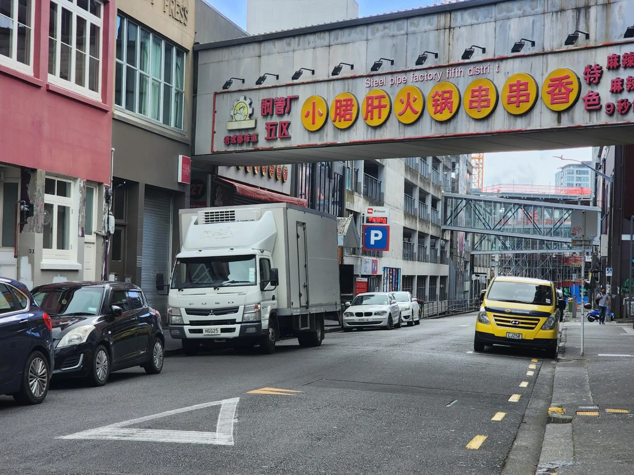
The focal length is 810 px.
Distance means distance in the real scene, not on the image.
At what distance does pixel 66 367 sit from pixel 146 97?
1402 centimetres

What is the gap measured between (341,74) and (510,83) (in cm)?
499

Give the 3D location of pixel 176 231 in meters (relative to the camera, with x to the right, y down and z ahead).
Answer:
(-4.54, -0.21, 26.19)

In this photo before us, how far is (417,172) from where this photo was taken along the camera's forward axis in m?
64.9

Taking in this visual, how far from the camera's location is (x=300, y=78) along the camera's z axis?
2359 centimetres

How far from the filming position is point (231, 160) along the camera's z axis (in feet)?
86.3

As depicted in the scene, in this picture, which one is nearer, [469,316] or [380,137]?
[380,137]

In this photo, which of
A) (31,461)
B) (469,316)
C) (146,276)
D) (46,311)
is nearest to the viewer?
(31,461)

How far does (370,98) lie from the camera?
22203mm

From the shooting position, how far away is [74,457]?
21.7ft

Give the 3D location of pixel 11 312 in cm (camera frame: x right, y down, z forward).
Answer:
(-356, 88, 950)

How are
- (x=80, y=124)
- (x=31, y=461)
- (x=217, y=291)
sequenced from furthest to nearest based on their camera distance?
(x=80, y=124) → (x=217, y=291) → (x=31, y=461)

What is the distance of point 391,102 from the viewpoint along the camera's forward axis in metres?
21.9

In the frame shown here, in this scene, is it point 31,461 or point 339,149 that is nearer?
point 31,461

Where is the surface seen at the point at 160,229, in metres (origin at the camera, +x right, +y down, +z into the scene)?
(-4.94, -0.26, 25.64)

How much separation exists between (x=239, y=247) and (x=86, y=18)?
306 inches

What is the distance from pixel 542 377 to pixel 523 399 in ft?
12.0

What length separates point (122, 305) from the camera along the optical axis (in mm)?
12898

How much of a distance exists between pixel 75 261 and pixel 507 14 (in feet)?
41.2

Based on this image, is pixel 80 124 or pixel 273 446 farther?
pixel 80 124

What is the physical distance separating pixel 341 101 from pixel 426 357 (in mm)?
8275

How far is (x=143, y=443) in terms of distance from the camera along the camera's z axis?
7.25 m

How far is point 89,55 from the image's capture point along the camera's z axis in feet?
68.5
